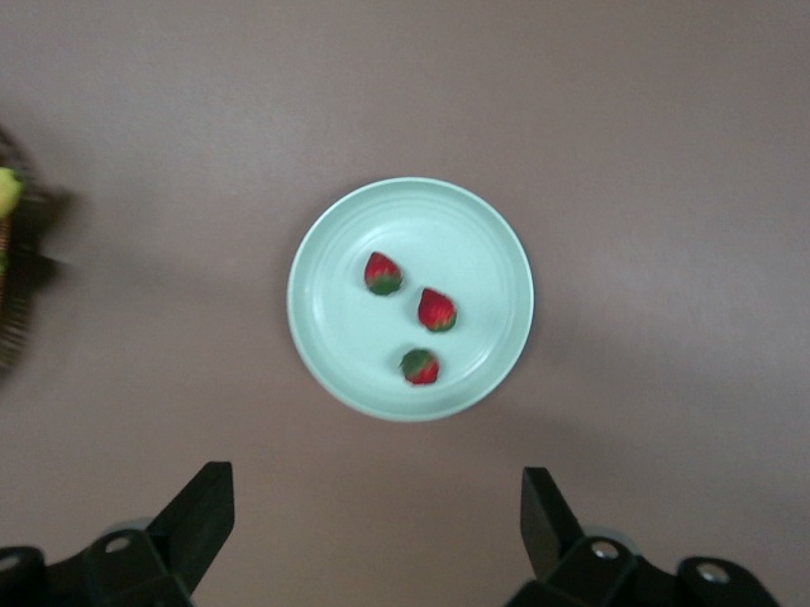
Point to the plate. (487, 247)
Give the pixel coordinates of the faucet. There isn't a faucet in this view.
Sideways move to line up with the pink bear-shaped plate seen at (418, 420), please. This photo doesn't show any pink bear-shaped plate.
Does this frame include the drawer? no
